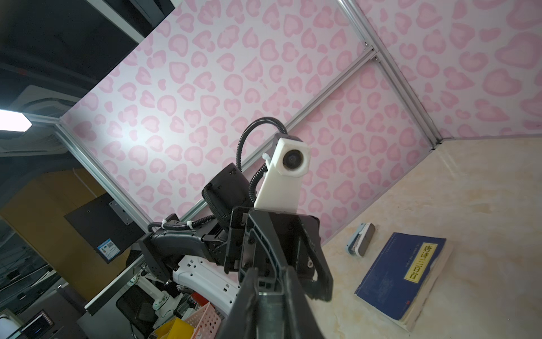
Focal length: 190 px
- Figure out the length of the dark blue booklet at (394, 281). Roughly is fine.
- 18 cm
